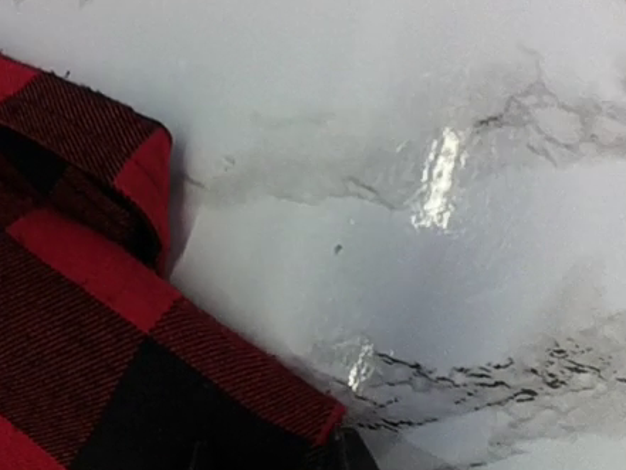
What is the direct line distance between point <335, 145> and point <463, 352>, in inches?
About 2.1 inches, straight-line.
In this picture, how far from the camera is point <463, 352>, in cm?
Around 10.0 centimetres.
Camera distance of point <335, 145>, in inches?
I'd estimate 4.3 inches.
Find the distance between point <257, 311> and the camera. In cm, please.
Somewhere near 11.0 centimetres.
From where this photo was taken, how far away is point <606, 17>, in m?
Depth: 0.098 metres.
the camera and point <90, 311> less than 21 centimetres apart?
yep
